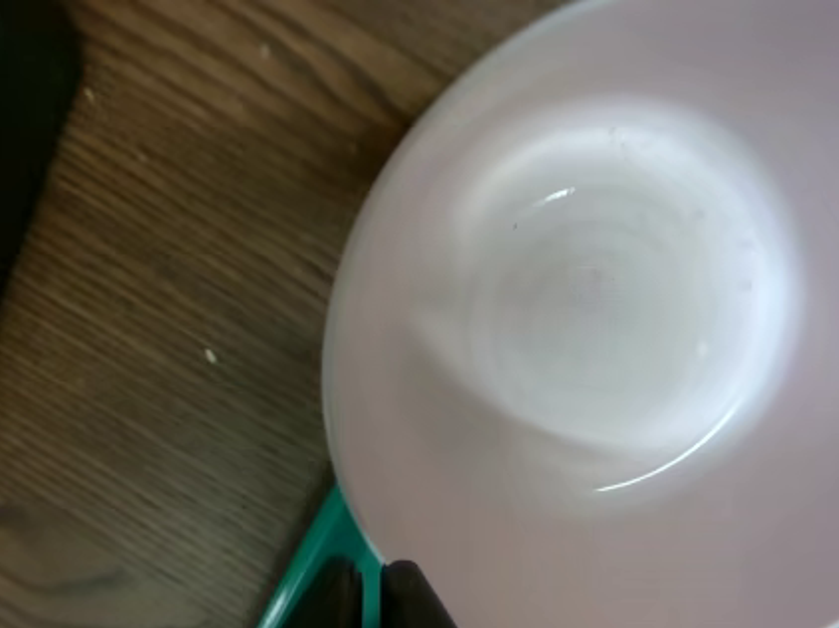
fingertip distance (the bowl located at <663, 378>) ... 3.8 inches
